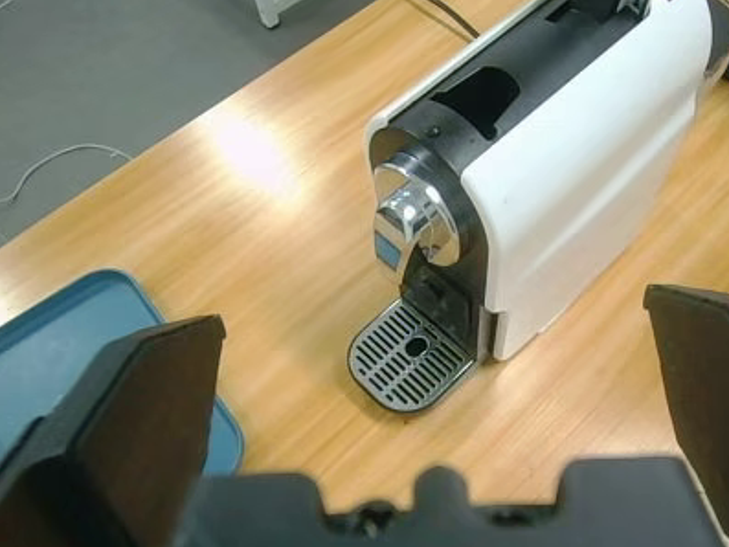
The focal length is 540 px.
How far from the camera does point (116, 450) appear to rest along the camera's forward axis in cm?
8.4

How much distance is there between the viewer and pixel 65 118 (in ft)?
6.128

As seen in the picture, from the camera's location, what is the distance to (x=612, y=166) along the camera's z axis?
0.314 m

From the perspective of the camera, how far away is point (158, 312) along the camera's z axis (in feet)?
1.595

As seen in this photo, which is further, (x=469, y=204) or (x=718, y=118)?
(x=718, y=118)

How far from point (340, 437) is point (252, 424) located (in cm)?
7.1

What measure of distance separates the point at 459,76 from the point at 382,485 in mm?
275

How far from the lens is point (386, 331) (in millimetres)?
430

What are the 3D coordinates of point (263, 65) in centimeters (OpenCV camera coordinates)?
(-30.7, -64.1, 187.5)

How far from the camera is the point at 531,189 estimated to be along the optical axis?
269 mm

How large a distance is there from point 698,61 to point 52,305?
1.717 ft

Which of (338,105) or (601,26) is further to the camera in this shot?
(338,105)

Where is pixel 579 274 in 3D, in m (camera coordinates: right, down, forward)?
(0.161, 0.000, 0.398)

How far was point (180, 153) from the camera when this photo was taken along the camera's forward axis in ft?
1.964

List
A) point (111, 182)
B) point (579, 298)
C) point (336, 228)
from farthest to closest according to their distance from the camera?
point (111, 182)
point (336, 228)
point (579, 298)

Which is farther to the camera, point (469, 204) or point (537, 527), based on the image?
point (469, 204)

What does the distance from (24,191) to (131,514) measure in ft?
6.229

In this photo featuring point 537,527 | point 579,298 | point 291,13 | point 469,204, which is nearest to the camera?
point 537,527

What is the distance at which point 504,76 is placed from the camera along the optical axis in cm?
28.0

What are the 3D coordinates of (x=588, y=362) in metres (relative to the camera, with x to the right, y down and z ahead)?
(0.179, 0.070, 0.414)

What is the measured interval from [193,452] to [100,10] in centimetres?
238.8

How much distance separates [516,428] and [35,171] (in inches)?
69.81

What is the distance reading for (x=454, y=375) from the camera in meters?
0.400
